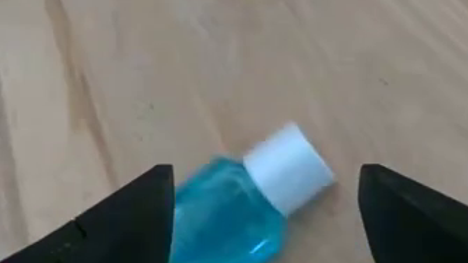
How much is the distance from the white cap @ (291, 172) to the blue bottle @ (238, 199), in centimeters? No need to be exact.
2
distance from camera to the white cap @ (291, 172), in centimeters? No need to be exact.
14
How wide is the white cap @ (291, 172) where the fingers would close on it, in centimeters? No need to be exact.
2
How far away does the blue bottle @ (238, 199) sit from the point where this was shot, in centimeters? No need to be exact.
14
